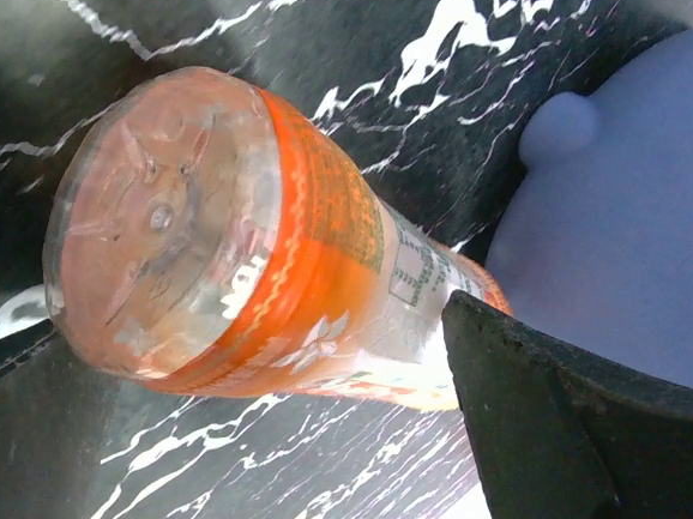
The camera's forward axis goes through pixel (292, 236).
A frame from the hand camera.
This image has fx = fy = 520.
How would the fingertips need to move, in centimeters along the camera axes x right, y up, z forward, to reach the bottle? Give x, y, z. (-1.7, 2.0, -5.5)
